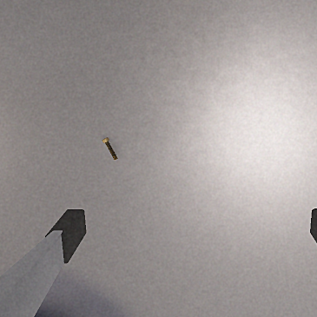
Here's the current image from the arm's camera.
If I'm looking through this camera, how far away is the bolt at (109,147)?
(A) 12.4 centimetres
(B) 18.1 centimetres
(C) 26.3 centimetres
C

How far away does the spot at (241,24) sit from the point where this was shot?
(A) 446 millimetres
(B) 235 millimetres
B

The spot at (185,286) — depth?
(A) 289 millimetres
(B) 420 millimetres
A

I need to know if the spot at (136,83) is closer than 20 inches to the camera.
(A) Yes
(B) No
A

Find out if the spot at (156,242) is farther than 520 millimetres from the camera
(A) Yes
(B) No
B

